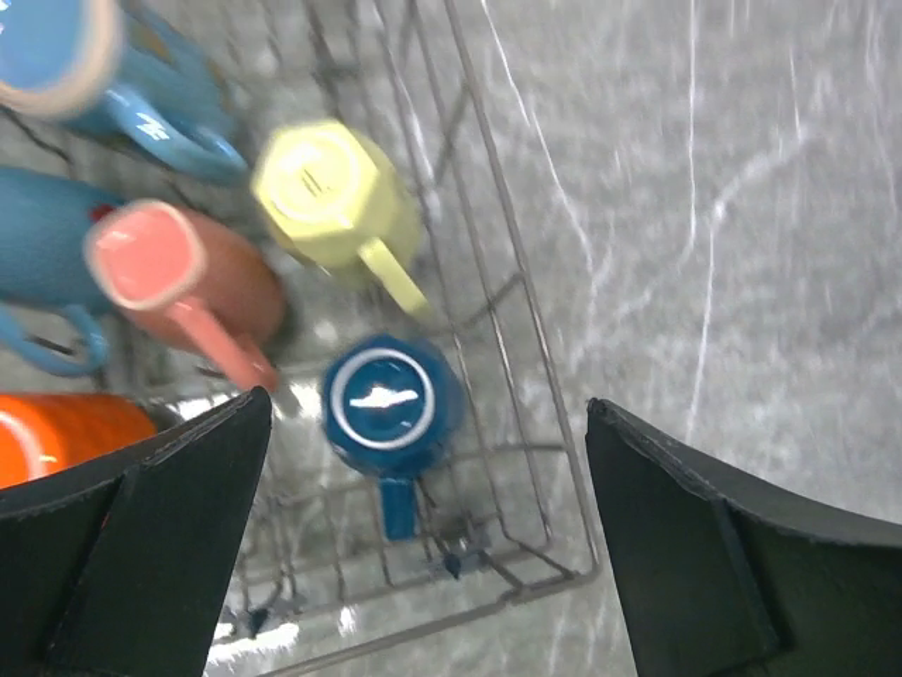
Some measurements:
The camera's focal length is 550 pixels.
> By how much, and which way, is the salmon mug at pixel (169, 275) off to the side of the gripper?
left: 5.1 in
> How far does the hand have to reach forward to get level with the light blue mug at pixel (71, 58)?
approx. 7.6 in
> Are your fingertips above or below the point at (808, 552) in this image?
above
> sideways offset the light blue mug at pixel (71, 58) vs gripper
left: 7.1 in
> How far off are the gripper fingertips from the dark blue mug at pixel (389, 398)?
approx. 4.4 in
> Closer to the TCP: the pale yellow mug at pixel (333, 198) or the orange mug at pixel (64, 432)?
the pale yellow mug
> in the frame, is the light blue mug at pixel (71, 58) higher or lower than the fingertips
higher
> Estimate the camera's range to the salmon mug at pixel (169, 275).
approx. 10.4 in
